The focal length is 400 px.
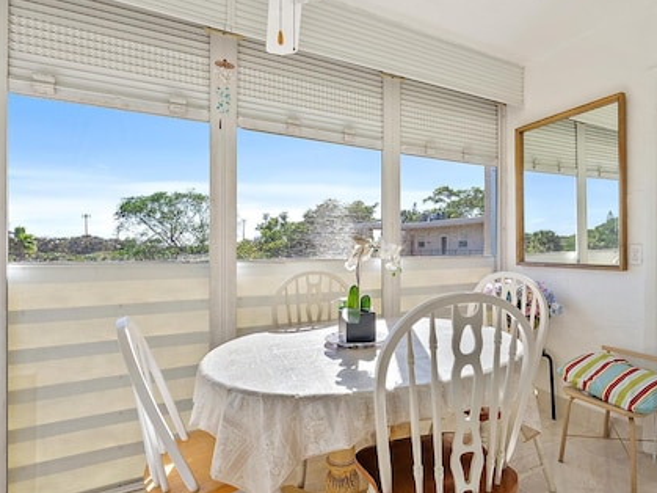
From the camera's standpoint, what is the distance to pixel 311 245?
254 cm

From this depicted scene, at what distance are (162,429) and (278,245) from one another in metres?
1.36

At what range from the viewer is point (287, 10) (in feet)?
4.74

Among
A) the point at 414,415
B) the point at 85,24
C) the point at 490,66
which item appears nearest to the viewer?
the point at 414,415

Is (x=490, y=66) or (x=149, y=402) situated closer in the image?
(x=149, y=402)

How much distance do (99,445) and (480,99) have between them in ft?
10.7

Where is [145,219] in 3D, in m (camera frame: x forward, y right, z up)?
(2.19, -0.90, 0.14)

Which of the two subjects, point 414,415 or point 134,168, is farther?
point 134,168

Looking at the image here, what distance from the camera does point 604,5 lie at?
2189mm

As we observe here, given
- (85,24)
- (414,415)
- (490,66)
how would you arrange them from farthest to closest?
(490,66) > (85,24) > (414,415)

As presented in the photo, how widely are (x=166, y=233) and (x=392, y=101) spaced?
1.67 meters

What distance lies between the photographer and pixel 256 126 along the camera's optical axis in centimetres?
239

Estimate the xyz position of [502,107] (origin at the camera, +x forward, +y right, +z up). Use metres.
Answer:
(3.13, 1.43, 1.13)

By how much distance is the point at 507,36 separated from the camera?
2.63 metres

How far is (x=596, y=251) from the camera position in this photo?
241cm

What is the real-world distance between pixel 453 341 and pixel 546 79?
263 centimetres

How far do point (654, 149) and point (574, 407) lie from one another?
175cm

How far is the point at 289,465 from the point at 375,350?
58 centimetres

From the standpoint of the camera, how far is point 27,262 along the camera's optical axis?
201 cm

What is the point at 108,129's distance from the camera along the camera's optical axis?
84.2 inches

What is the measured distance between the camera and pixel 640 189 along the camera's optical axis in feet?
7.06

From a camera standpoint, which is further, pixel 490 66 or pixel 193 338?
pixel 490 66

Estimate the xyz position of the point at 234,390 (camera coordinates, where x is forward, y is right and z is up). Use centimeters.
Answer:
(123, -26, -42)
